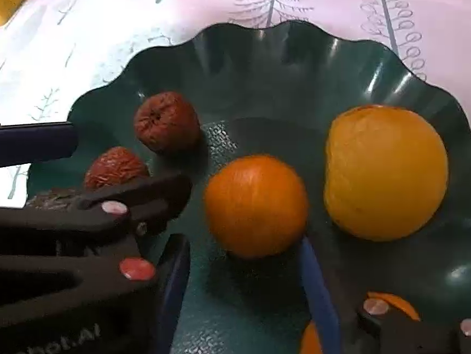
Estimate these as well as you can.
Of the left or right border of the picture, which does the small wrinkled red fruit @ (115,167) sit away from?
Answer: Right
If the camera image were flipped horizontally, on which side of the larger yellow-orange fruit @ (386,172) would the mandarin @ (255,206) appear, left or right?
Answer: Right
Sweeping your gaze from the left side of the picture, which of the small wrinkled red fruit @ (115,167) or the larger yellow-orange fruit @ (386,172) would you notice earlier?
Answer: The small wrinkled red fruit
